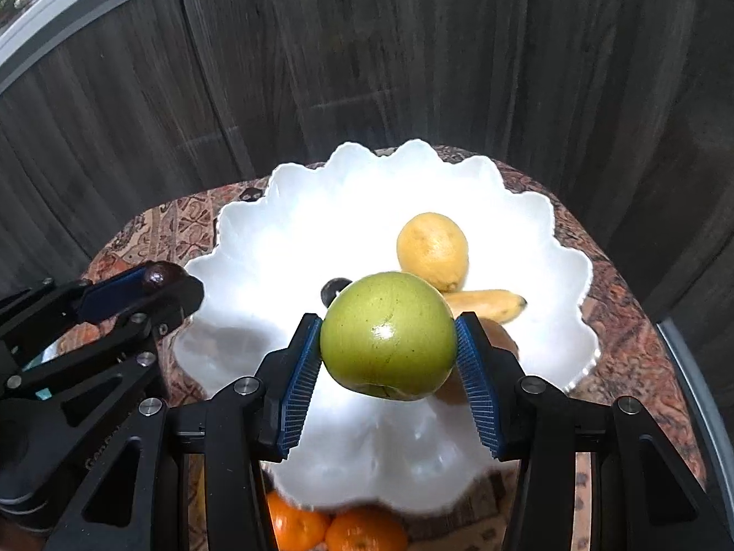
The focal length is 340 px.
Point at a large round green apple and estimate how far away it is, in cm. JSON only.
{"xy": [388, 340], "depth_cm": 9.6}
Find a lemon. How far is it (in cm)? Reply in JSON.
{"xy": [431, 245], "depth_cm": 23.6}
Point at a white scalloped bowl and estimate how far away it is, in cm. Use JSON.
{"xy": [333, 220], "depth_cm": 30.3}
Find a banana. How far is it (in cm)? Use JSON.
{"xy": [498, 305], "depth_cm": 22.7}
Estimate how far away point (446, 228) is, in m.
0.242
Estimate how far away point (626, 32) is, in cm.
23.2
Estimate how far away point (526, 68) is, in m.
0.435
